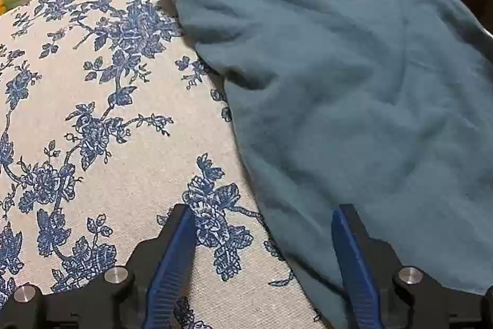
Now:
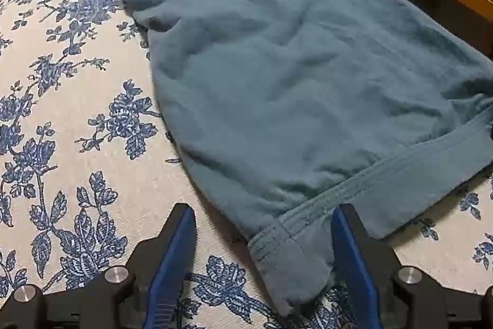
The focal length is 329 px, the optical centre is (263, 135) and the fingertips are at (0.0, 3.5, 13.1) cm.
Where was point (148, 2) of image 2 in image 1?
[216, 35]
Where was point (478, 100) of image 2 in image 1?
out of view
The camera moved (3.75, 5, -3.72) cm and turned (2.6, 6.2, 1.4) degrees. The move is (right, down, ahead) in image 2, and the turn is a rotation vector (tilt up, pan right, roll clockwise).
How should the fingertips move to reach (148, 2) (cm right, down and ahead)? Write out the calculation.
Match in image 1: (216, 35)
Lens distortion: too large to triangulate
Estimated depth ≈ 22.5 cm
Right of the camera ≈ -8.8 cm
Down from the camera ≈ -10.2 cm
From the fingertips = (right, down, depth) - fingertips = (-8.8, -10.2, 22.5) - (0.0, 3.5, 13.1) = (-8.8, -13.7, 9.4) cm
Between the fingers? no
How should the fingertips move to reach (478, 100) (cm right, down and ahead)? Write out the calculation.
Match in image 1: out of view, so can't triangulate
Estimated depth ≈ 18.5 cm
Right of the camera ≈ 14.5 cm
Down from the camera ≈ -2.3 cm
From the fingertips = (right, down, depth) - fingertips = (14.5, -2.3, 18.5) - (0.0, 3.5, 13.1) = (14.5, -5.8, 5.4) cm
Between the fingers? no
